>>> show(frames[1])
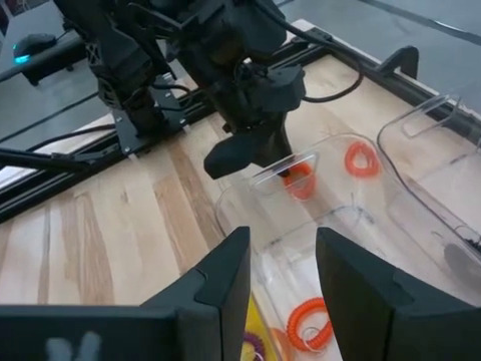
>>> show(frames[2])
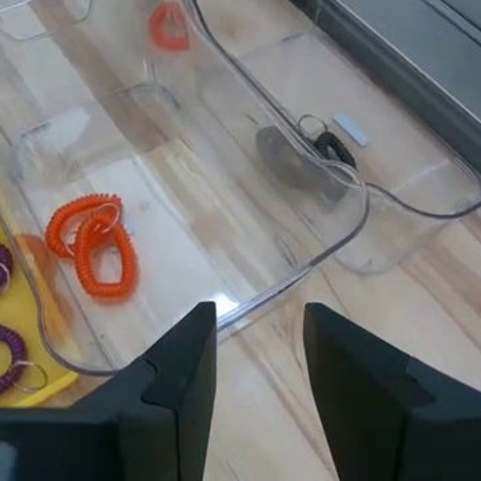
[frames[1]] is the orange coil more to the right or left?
Right.

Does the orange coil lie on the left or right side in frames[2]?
Left.

